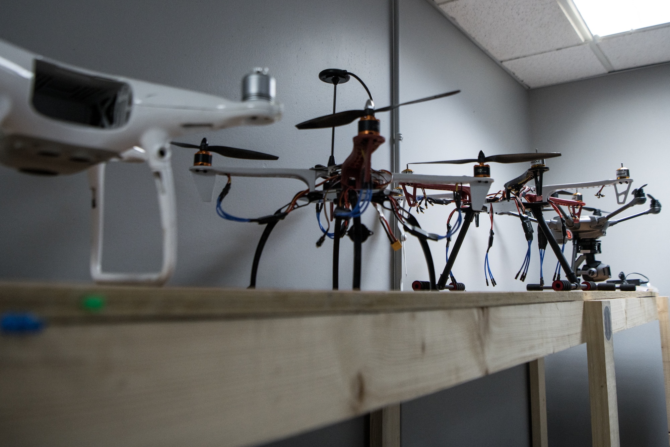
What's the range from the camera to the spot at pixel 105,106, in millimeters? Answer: 689 millimeters
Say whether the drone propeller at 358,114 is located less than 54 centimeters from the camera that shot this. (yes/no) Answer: no
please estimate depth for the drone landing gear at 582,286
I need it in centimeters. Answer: 146.2 centimeters
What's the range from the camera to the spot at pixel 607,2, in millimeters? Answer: 1790 millimeters
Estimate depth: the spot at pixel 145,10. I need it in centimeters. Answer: 102.9 centimeters
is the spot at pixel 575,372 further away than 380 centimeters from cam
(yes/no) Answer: no
